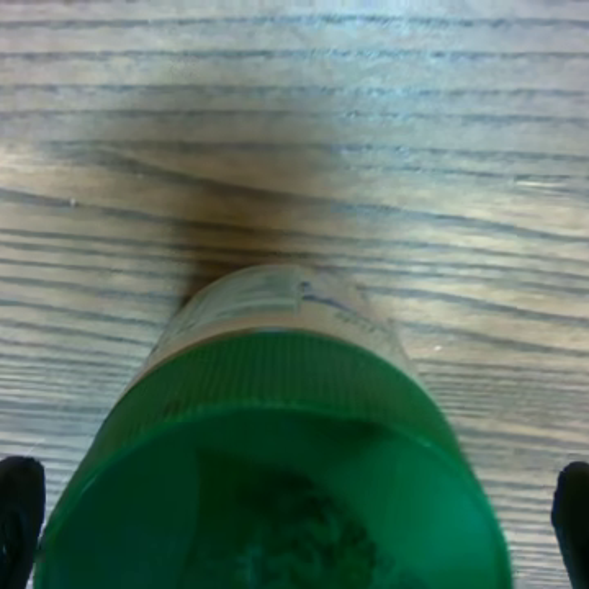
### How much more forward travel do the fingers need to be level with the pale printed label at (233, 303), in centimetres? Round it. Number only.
3

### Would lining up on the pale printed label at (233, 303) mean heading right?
Nope.

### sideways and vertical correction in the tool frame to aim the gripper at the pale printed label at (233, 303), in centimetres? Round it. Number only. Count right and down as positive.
(-1, -2)

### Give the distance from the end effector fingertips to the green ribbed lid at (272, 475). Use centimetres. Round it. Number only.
3

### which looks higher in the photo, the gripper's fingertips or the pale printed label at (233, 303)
The pale printed label at (233, 303).

